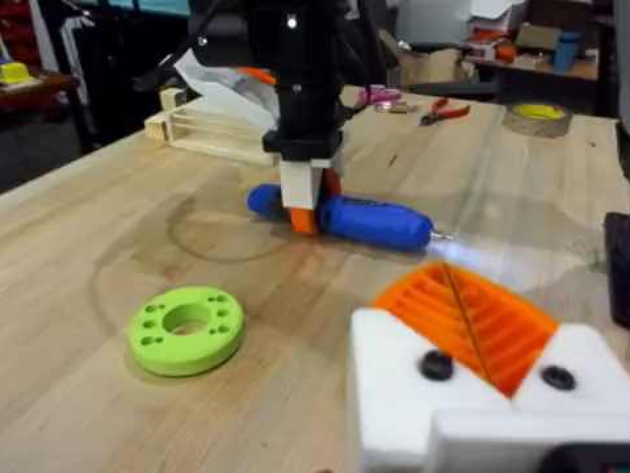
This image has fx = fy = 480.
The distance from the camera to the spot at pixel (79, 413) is 33.8 cm.
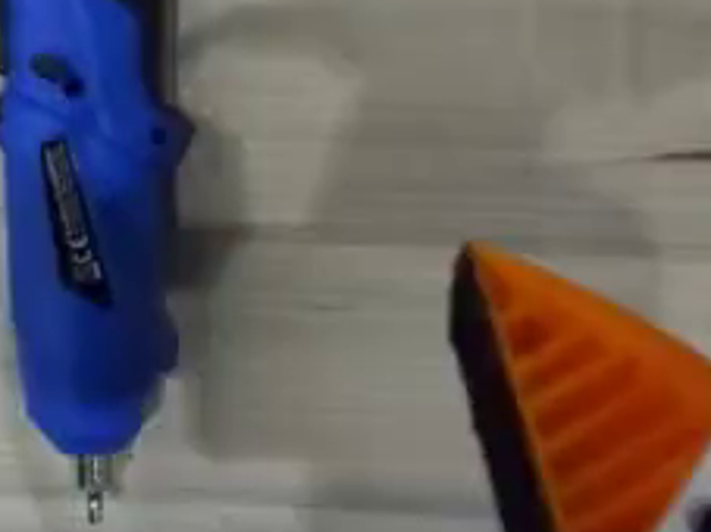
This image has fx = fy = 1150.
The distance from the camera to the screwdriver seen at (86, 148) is 31.9 cm.
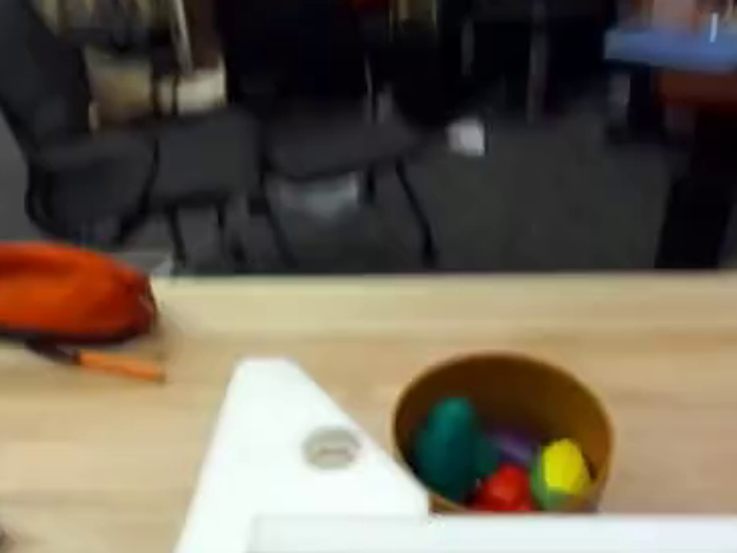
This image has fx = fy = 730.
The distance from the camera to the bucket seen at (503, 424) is 53.4 cm.
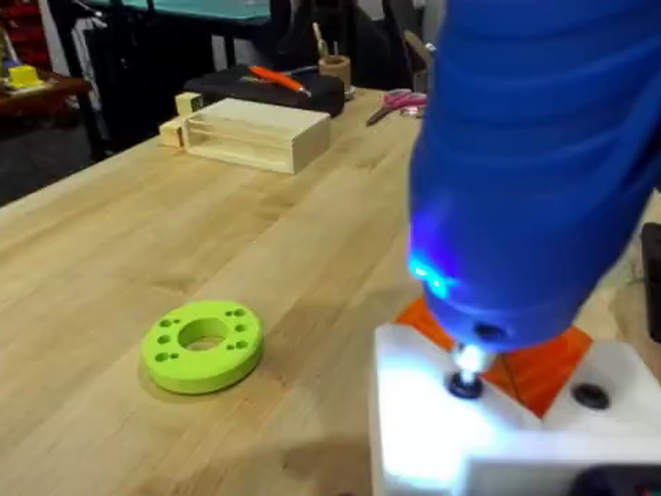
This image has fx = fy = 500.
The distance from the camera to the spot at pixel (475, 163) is 10.2 cm.
